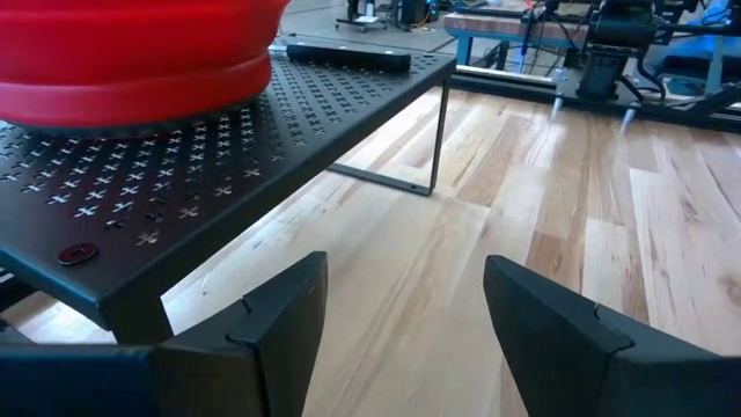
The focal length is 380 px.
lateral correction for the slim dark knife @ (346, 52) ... Left
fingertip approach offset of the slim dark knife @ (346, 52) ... 234 mm
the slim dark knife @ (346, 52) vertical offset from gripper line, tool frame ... Up: 73 mm
